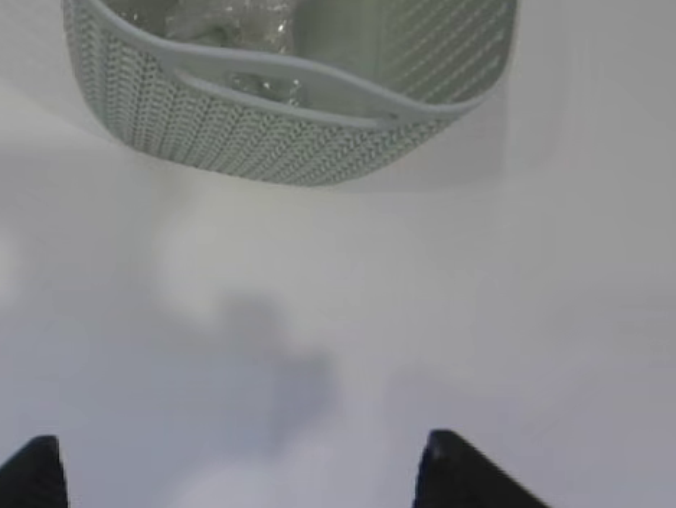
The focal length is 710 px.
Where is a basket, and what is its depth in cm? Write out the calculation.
Location: (274, 130)
Endpoints: (79, 85), (492, 85)
Apparent size = 492 - 79 = 413 px
Real size ~ 14.0 cm
Distance = focal length * real size / apparent size = 710 * 14.0 / 413 = 24.1 cm
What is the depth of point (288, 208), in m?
0.298
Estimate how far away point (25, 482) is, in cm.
9.9
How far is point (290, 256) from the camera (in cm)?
29.2
